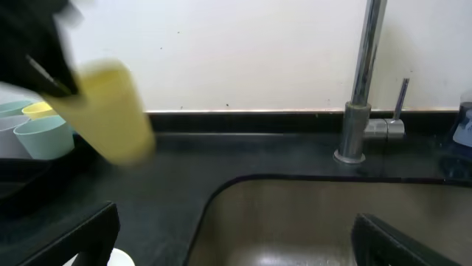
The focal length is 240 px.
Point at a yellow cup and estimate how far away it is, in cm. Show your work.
Pixel: (102, 113)
Edge pixels: (81, 134), (137, 97)
Size in pixels = √((137 - 81)² + (134 - 97)²) = 67 px
Actual size ≈ 6.4 cm
Depth = focal length × actual size / size in pixels = 240 × 6.4 / 67 = 22.9 cm
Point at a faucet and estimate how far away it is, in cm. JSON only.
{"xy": [361, 128], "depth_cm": 36.5}
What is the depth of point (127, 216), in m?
0.321
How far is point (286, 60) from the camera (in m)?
0.447
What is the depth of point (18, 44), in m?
0.172
